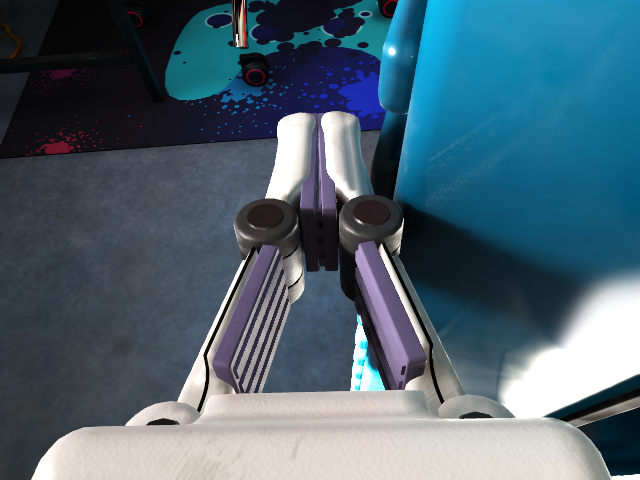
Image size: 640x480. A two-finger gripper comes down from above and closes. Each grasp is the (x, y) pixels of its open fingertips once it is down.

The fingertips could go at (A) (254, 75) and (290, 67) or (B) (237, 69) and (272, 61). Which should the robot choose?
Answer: B

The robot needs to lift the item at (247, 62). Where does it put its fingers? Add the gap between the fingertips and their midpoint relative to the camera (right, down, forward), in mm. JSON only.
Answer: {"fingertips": [[237, 64], [274, 72]], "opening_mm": 82, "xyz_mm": [-133, -354, 916]}

